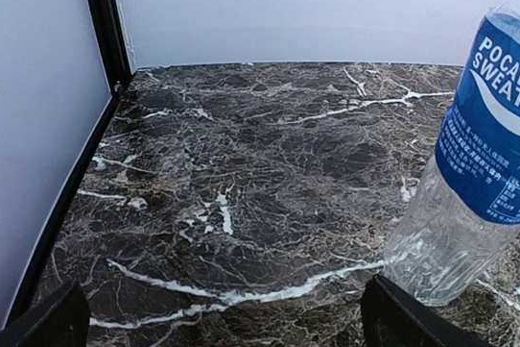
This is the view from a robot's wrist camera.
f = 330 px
To be placed on the glossy blue label, does the blue-labelled bottle have to go down or up in the frame? -> up
Hey, the gripper's getting a bit close to the blue-labelled bottle — which way should it scoot sideways to line up? -> right
Is the glossy blue label positioned right of where the gripper is? -> yes
Would the gripper's fingertips be past the glossy blue label after a 1 centimetre push forward? -> no
